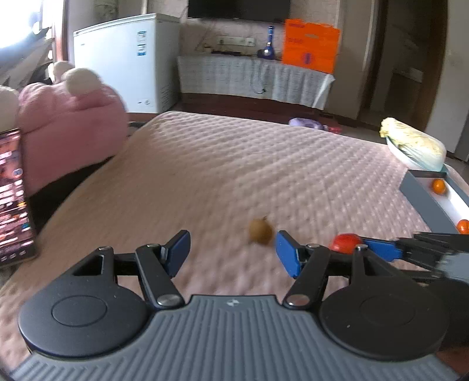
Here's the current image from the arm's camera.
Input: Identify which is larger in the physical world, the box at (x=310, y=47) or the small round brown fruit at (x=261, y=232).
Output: the box
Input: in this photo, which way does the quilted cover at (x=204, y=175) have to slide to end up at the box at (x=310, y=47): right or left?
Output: right
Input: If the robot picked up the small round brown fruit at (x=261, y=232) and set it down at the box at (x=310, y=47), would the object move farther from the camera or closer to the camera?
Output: farther
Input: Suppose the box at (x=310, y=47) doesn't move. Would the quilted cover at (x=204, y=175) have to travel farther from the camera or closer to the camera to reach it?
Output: farther
